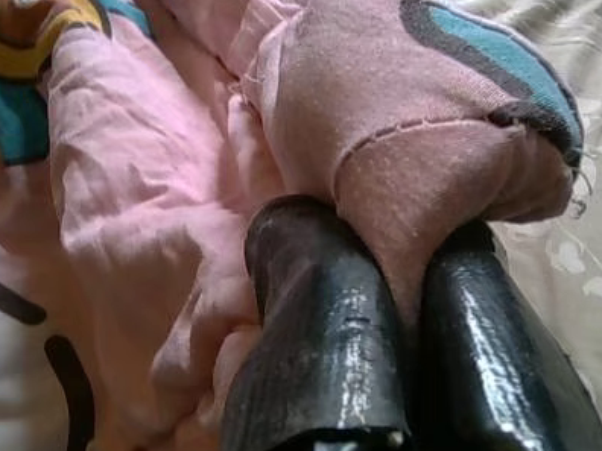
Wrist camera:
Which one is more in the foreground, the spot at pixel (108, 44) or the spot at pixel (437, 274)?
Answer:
The spot at pixel (437, 274).
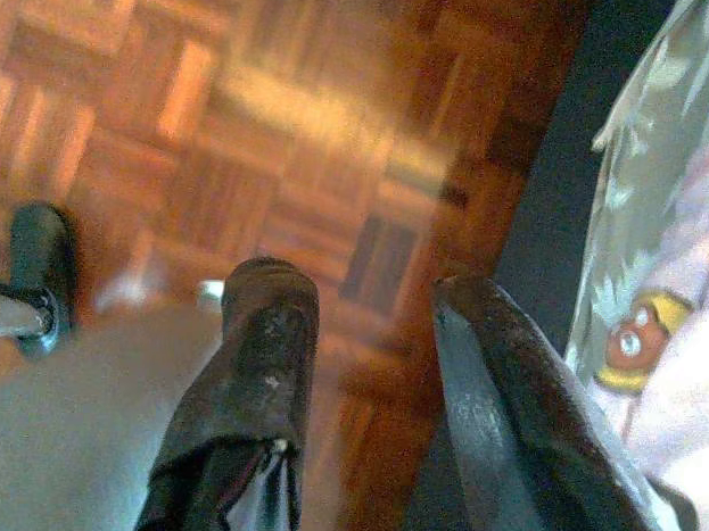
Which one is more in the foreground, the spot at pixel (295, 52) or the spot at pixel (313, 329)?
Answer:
The spot at pixel (313, 329).
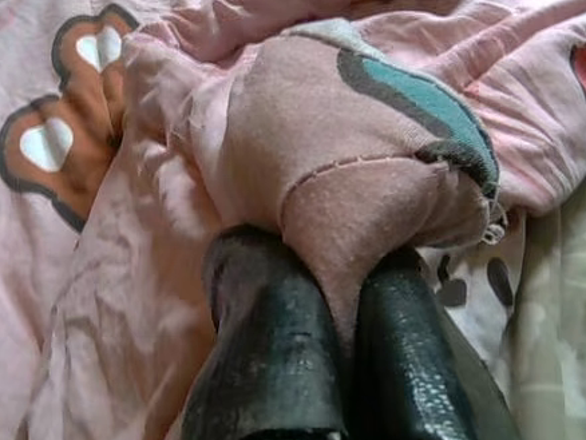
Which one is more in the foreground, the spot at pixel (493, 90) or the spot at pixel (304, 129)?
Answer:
The spot at pixel (304, 129).
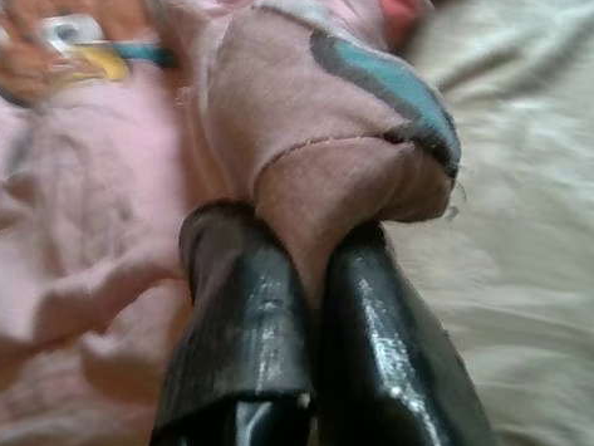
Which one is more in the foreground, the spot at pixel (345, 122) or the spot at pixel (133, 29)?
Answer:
The spot at pixel (345, 122).
